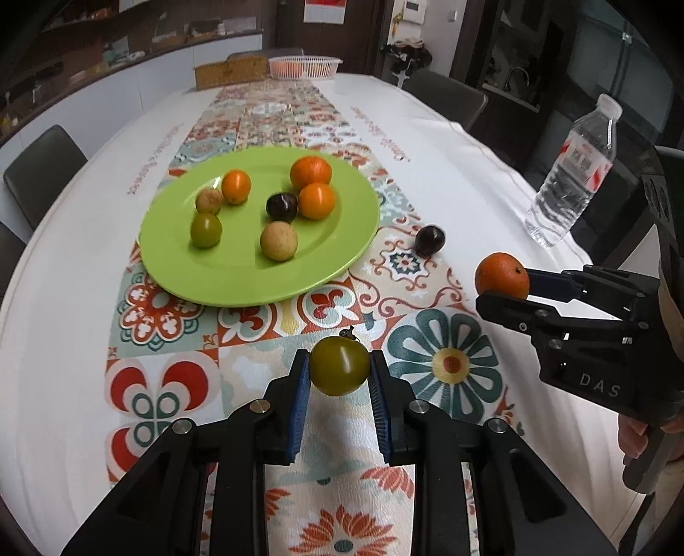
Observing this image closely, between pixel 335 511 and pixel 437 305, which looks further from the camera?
pixel 437 305

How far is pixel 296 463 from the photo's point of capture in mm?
120

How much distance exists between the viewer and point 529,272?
0.15 metres

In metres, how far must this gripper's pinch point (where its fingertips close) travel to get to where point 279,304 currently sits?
0.07

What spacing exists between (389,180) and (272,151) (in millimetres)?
141

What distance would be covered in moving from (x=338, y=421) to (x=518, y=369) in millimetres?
142

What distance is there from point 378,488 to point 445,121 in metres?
0.69

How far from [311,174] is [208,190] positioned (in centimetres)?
9.4

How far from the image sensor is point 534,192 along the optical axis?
344 millimetres

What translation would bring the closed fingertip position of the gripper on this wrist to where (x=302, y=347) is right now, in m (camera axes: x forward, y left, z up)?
(0.030, 0.022, -0.001)

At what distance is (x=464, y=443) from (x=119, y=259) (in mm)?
286

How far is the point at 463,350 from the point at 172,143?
501 mm

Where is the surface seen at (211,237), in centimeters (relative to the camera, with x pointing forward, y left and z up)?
(18.4, 9.9, 4.1)

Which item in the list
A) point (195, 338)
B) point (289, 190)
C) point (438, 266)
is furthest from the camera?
point (289, 190)

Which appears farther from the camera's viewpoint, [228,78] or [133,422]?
[228,78]

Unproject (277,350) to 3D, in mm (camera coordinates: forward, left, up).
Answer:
(158, 38, -37)

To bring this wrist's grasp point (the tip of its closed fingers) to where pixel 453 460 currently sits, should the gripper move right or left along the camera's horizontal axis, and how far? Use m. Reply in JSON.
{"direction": "right", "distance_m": 0.028}

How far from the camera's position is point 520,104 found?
1.39 meters

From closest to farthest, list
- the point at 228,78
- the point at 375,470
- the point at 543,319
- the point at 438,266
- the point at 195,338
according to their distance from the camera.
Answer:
the point at 543,319, the point at 375,470, the point at 195,338, the point at 438,266, the point at 228,78

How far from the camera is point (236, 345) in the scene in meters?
0.16

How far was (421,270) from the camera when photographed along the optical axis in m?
0.21

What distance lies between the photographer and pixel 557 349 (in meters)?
0.08

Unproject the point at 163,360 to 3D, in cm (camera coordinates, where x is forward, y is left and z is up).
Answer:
(14.3, 11.7, -4.7)

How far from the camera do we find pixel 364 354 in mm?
109

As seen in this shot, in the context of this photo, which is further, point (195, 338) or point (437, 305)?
point (437, 305)

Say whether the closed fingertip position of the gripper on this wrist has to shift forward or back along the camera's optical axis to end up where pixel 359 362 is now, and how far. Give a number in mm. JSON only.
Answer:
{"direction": "back", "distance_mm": 24}

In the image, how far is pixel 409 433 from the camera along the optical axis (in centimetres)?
6.7
